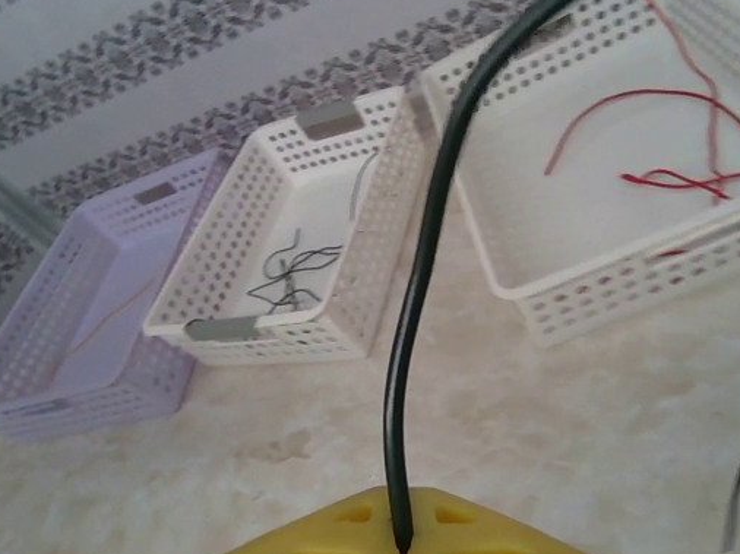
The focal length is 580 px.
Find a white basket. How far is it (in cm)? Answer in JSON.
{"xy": [300, 173], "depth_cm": 70.5}
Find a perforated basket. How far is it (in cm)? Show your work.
Position in the image: (69, 366)
Edges: (45, 436), (218, 160)
Size in pixels = √((218 − 45)² + (436 − 160)²) = 326 px
Real size ≈ 35.9 cm
Depth = focal length × real size ÷ size in pixels = 580 × 35.9 ÷ 326 = 63.9 cm
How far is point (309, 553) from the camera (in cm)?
7.1
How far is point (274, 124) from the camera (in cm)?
66.5
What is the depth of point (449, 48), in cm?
63.4
